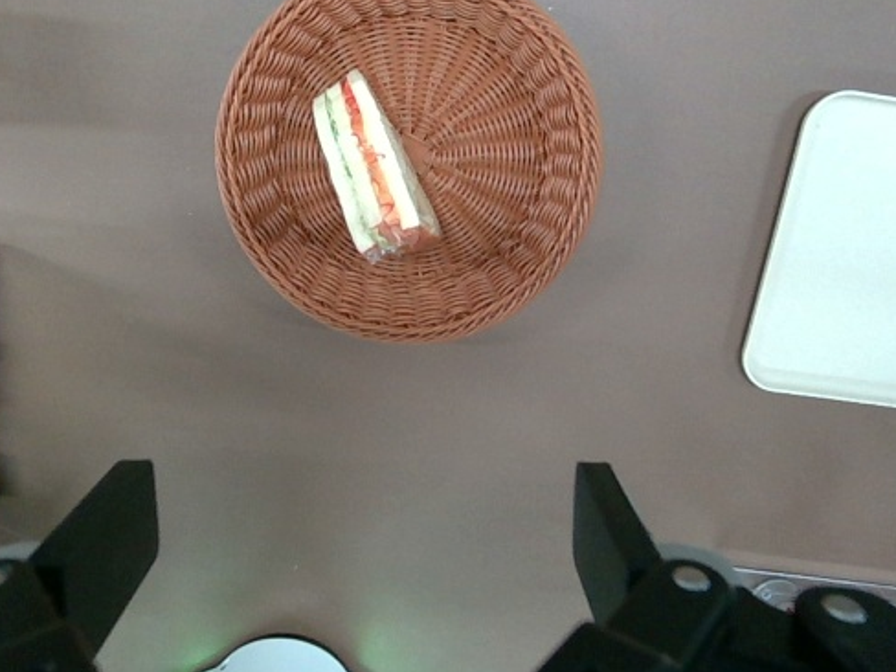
> If the end effector wanted to touch the basket @ (481, 87), how should it shift along each of its own axes?
right by 6.1 centimeters, up by 10.8 centimeters, forward by 42.7 centimeters
> What's the along-axis gap between the gripper tips and the sandwich @ (388, 212)?
33.0 centimeters
> Using the camera on my hand, how far up or down is the sandwich @ (388, 212) from where I point?
up by 2.0 centimeters
